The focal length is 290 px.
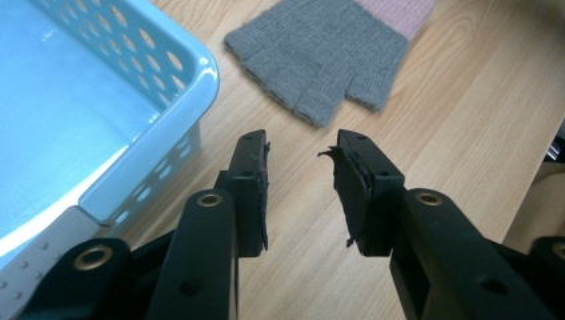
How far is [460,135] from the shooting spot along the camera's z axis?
221 millimetres

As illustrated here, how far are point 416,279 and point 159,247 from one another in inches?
2.44

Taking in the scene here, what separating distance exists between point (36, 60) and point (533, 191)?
38.0 cm

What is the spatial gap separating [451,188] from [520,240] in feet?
0.250

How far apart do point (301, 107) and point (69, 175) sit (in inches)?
5.64

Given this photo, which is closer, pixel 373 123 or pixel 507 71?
pixel 373 123

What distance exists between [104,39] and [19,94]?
68 millimetres

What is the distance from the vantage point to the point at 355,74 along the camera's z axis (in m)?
0.218

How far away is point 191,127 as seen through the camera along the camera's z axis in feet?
0.314

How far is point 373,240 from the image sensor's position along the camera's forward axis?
8.3 cm

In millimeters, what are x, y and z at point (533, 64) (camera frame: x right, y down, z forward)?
(228, -87, 261)

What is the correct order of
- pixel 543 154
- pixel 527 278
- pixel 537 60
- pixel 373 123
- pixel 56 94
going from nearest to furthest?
1. pixel 527 278
2. pixel 56 94
3. pixel 373 123
4. pixel 543 154
5. pixel 537 60

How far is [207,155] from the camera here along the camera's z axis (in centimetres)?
17.8

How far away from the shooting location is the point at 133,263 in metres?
0.063

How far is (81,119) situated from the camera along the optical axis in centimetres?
16.8

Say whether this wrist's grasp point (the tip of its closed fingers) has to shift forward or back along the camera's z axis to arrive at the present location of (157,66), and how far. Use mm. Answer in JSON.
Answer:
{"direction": "forward", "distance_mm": 22}

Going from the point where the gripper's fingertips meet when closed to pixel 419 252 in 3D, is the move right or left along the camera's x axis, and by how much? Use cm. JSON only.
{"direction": "right", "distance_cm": 2.5}

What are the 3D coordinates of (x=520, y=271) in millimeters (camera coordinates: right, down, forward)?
(52, 24, 63)

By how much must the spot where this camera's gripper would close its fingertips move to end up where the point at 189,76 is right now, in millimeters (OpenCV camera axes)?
(-42, -29, 8)

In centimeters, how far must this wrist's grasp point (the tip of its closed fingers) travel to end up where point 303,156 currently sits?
8.3

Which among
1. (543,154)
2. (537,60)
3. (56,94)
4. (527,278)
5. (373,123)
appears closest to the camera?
(527,278)

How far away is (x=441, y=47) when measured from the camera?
24.5 centimetres

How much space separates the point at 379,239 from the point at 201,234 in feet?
0.163

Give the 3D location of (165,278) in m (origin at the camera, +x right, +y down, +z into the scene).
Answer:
(-0.021, 0.022, 0.053)

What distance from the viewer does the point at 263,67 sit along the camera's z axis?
198 mm

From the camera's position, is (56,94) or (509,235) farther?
(509,235)
